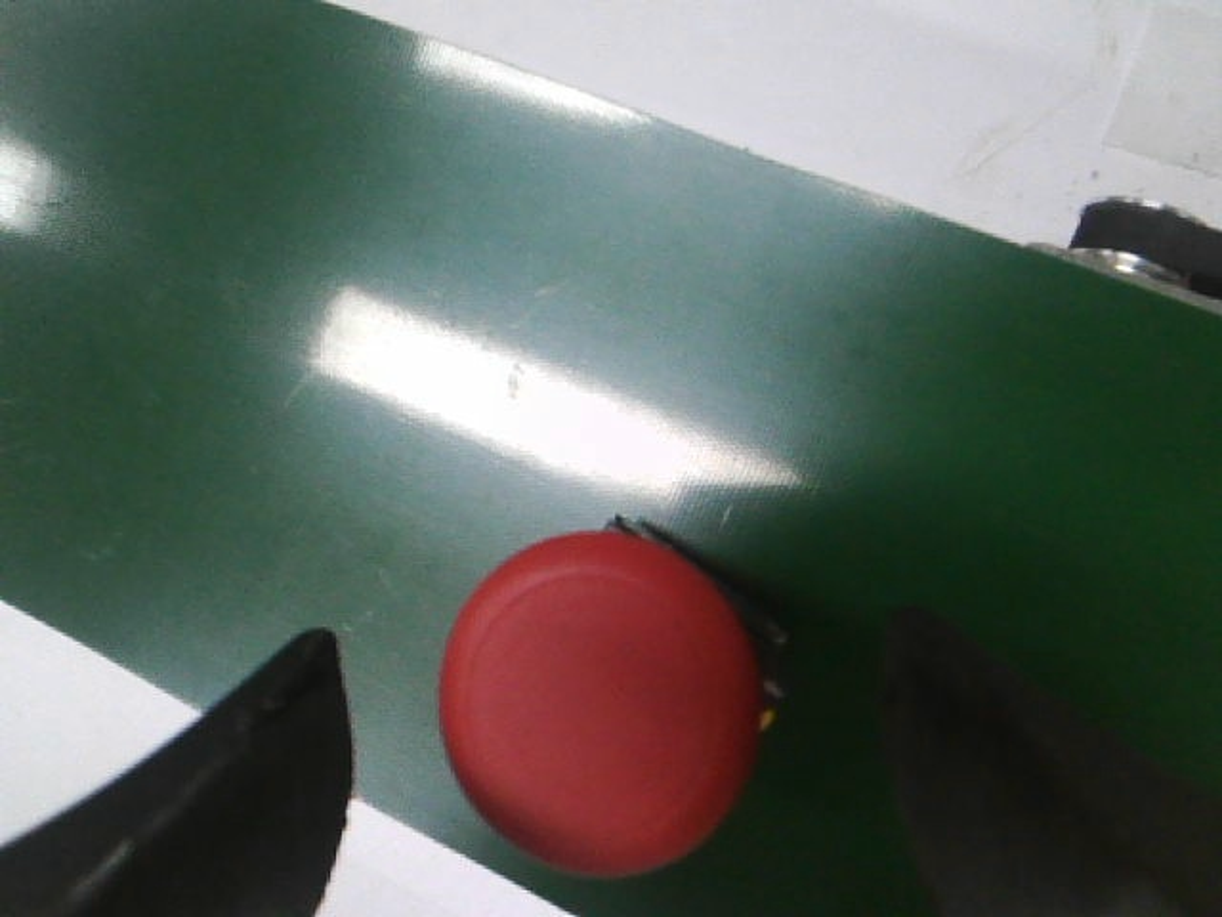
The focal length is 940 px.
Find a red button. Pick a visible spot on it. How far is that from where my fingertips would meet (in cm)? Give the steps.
Where the fingertips would meet: at (628, 694), depth ~ 11.7 cm
Red button: at (600, 677), depth ~ 11.6 cm
Forward = object depth - fingertip depth = 11.6 - 11.7 = -0.1 cm
Right of the fingertips ~ -0.4 cm
Down from the fingertips ~ -0.2 cm
Straight-line distance = sqrt(forward**2 + right**2 + down**2) = sqrt((-0.1)**2 + (-0.4)**2 + (-0.2)**2) = 0.5 cm
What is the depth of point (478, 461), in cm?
19.2
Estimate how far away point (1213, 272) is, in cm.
19.4
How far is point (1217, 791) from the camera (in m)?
0.163
